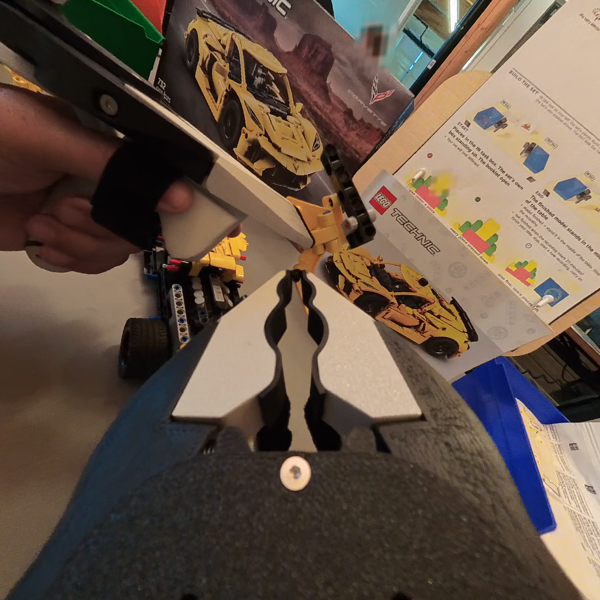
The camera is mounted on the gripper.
Question: The surface at [21, 133] is how far from the camera?
Answer: 94mm.

Question: Is the surface at [550, 395] or the surface at [500, 499] the nearer one?
Answer: The surface at [500, 499].

Question: Tell me how far into the scene the surface at [414, 120] sits, measured from the camera.
Answer: 343mm.

Question: Estimate how far from the lens the surface at [189, 411] is.
Answer: 65mm.

Question: Along the viewing direction, how far away is the surface at [271, 151]?
Answer: 419mm.

Question: Please tell me the depth of the surface at [542, 472] as seen from the camera.
Answer: 347mm.

Question: what is distance between the surface at [550, 395] and the surface at [189, 411]
Answer: 2550mm.

